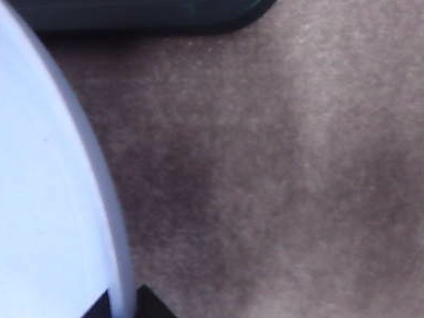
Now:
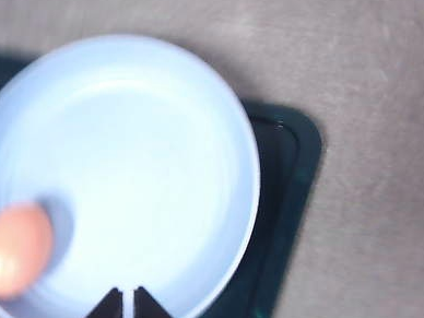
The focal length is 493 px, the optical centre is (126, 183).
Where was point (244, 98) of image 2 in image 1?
out of view
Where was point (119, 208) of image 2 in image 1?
out of view
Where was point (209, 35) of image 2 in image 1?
out of view
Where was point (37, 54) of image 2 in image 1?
out of view
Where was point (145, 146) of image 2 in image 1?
out of view
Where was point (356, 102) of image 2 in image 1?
out of view
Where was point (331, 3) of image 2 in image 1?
out of view
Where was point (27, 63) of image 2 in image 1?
out of view
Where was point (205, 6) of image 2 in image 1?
out of view
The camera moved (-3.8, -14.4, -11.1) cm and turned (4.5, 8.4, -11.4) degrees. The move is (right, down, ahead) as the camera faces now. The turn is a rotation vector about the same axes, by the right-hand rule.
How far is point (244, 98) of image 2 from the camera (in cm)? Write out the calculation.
Same point in image 1: out of view, so can't triangulate
Depth by eye ≈ 32.0 cm
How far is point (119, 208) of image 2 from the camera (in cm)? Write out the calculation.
Same point in image 1: out of view, so can't triangulate
Depth by eye ≈ 32.3 cm
